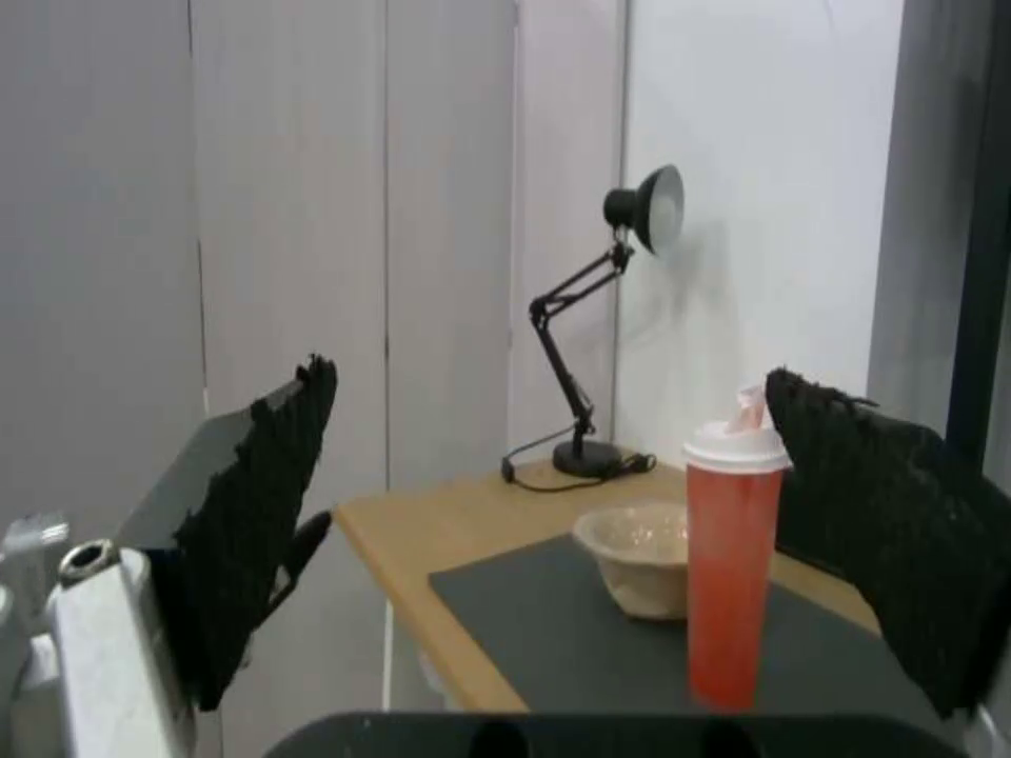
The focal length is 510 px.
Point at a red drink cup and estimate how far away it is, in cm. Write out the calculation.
Location: (732, 557)
Edge pixels: (688, 550), (774, 549)
Size in pixels = √((774 - 688)² + (550 - 549)²) = 86 px
True size ≈ 7.1 cm
Depth = focal length × true size / size in pixels = 510 × 7.1 / 86 = 42.1 cm
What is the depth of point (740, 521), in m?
0.425
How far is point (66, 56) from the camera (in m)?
0.945
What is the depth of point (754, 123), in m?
0.924
